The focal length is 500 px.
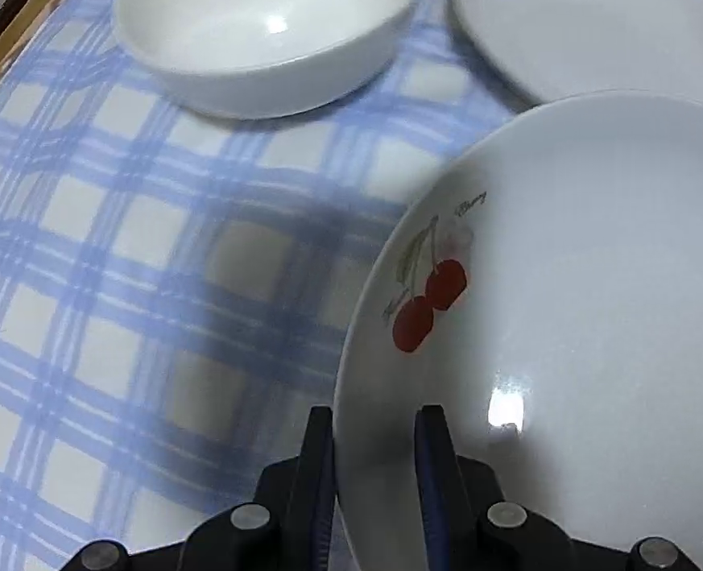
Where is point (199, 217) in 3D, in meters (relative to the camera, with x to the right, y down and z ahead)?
(-0.066, -0.029, 0.207)

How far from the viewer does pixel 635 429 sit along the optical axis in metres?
0.13

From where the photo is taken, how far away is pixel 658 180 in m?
0.13

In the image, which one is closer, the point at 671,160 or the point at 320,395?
the point at 671,160

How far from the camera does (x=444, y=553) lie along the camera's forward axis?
2.79 inches

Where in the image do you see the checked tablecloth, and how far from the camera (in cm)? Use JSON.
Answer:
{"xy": [79, 286], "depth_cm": 20.1}

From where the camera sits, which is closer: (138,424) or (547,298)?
(547,298)

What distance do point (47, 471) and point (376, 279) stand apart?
17.2cm

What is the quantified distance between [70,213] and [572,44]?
11.01 inches

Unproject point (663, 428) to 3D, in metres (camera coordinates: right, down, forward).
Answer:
(0.099, 0.045, 0.131)

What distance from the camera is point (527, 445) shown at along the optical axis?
0.13 m

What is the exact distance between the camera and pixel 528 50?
0.24 metres

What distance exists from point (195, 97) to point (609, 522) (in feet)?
0.69

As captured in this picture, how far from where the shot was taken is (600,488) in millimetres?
130

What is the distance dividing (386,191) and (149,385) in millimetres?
128

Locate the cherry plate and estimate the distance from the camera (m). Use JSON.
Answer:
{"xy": [593, 350], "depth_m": 0.137}

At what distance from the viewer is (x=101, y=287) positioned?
20.0 centimetres

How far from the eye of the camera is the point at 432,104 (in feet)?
0.73

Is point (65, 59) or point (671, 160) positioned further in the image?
point (65, 59)
